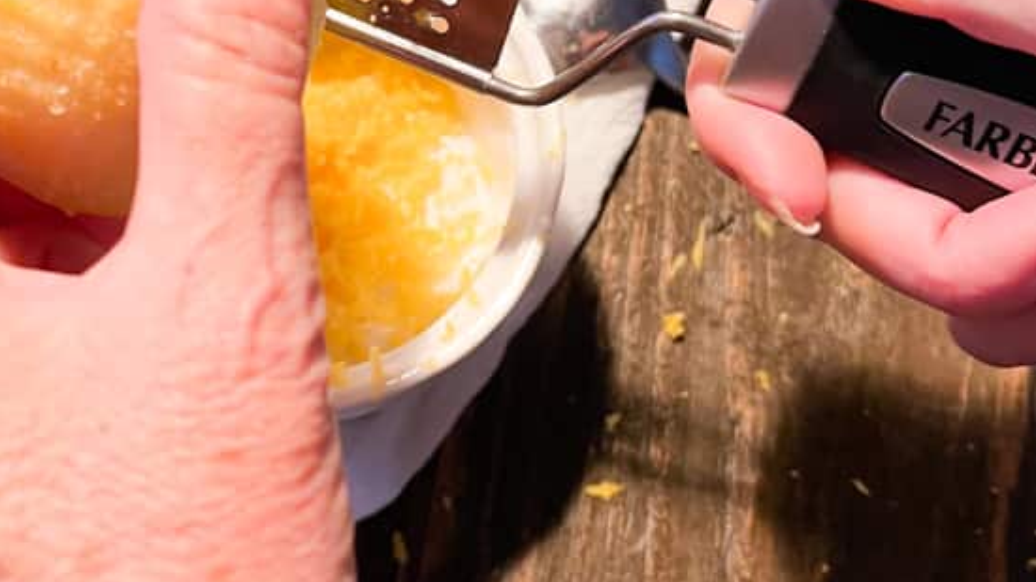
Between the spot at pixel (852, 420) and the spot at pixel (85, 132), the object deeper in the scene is the spot at pixel (852, 420).
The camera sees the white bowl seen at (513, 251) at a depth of 38.9cm.
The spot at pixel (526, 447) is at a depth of 40.8cm.
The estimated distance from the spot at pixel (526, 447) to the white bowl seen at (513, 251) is 4.2cm.
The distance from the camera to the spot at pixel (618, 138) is 43.7cm.
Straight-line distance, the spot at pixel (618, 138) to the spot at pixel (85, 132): 13.6cm.
